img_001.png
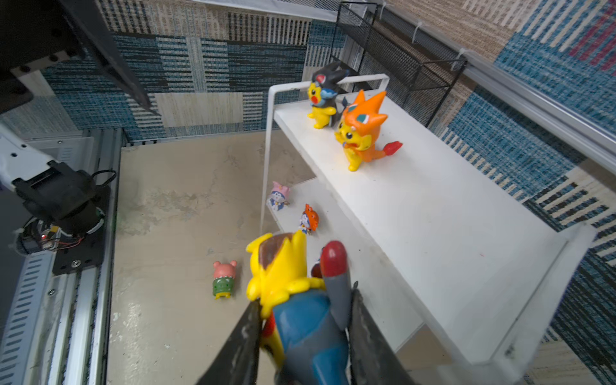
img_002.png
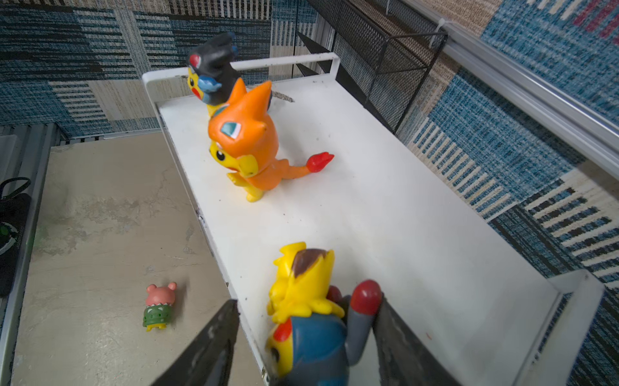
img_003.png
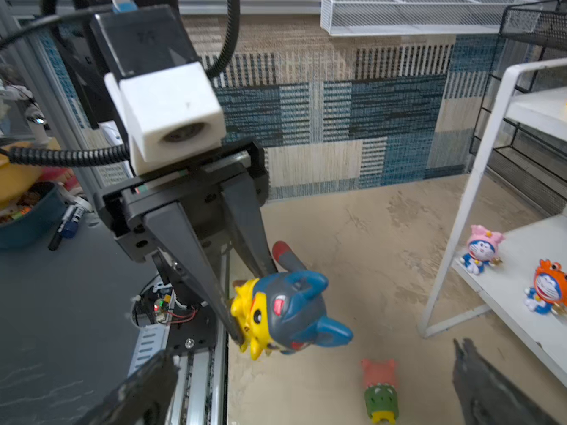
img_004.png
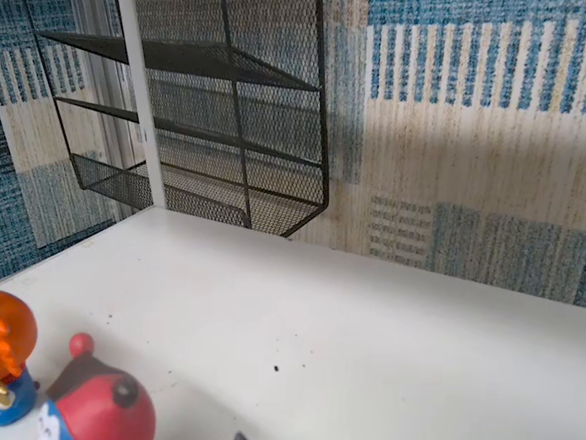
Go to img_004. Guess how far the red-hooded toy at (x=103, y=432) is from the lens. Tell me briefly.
Estimated at 10.0 centimeters.
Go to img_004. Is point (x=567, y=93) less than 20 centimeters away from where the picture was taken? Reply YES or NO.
NO
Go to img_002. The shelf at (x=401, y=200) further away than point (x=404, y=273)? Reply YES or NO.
YES
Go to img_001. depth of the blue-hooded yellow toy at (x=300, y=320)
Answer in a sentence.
That's 8.1 centimeters.
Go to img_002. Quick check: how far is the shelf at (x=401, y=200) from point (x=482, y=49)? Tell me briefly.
Estimated: 28.9 centimeters.
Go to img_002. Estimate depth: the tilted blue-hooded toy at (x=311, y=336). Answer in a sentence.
I'd say 8.1 centimeters.
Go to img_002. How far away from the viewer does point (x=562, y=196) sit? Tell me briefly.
Close to 30.4 centimeters.
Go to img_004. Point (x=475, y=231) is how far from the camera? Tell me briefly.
Estimated at 47.5 centimeters.
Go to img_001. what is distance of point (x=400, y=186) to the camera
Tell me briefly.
About 22.6 centimeters.
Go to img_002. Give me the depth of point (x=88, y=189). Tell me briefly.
Around 48.7 centimeters.
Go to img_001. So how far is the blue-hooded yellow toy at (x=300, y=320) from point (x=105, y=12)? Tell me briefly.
72.7 centimeters
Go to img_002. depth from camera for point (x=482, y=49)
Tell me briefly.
30.9 centimeters.
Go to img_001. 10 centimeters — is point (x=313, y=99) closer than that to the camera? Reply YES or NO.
NO
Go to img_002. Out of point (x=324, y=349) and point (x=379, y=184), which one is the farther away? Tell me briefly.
Point (x=379, y=184).
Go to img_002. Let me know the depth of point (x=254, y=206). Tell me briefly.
15.2 centimeters.
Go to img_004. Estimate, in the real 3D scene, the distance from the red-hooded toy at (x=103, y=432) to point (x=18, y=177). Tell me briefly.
Just about 67.5 centimeters.
